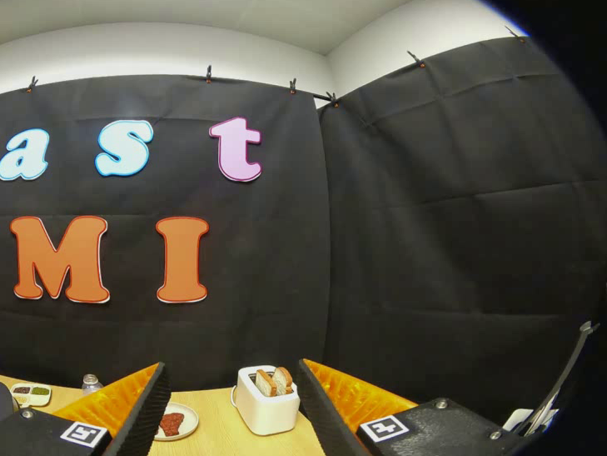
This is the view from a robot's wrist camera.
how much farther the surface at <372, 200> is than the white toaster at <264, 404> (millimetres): 450
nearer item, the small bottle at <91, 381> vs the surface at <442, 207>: small bottle at <91, 381>
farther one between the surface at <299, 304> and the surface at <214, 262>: surface at <299, 304>
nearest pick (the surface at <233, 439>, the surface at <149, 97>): surface at <233, 439>
